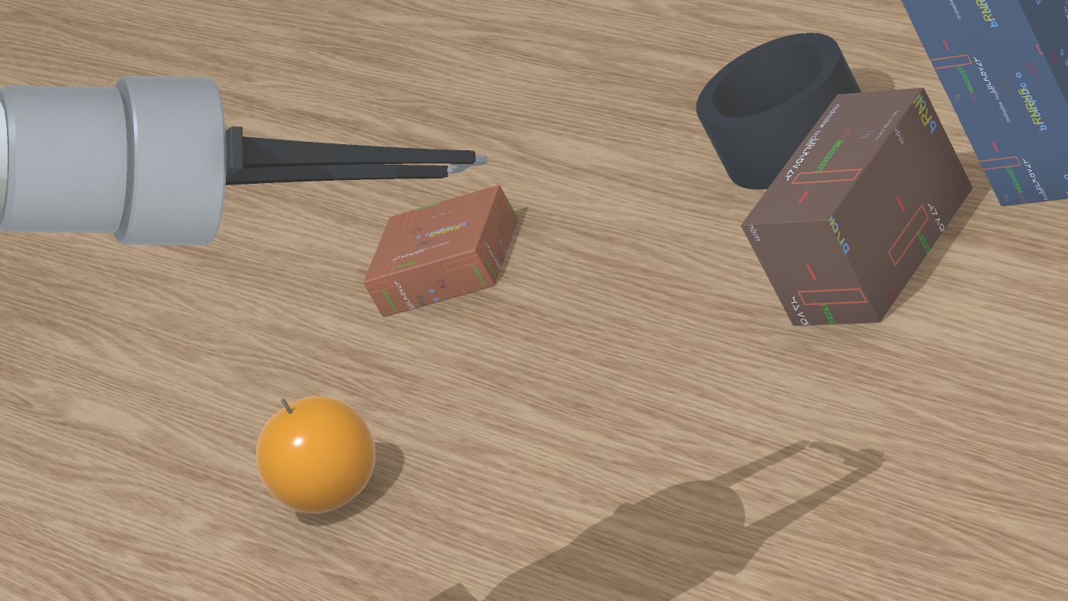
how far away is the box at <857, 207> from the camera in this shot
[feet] 8.0
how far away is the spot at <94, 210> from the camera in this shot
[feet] 7.0
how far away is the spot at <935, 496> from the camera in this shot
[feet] 7.5
